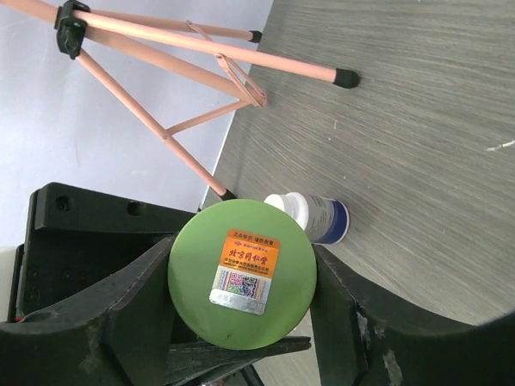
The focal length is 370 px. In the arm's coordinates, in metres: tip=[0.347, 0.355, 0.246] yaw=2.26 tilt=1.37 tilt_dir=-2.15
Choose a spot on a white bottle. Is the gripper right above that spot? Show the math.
White bottle: at (319, 213)
Spot straight below the gripper: (500, 288)
Gap right in the image ≈ -0.132 m
Gap up in the image ≈ 0.084 m
Image right, in the arm's axes = (cos(yaw), sin(yaw)) = (cos(2.26), sin(2.26)) = (-0.636, 0.772)
Image up, in the arm's axes = (-sin(yaw), cos(yaw)) = (-0.772, -0.636)
Move = gap right × image right + gap up × image up = -0.132 × (-0.636, 0.772) + 0.084 × (-0.772, -0.636) = (0.019, -0.155) m
New position = tip + move = (0.347, 0.355) + (0.019, -0.155) = (0.366, 0.200) m
Distance to move = √(0.019² + (-0.155)²) = 0.156 m
Lined up (within 0.02 m)? 0.156 ≥ 0.02, so no
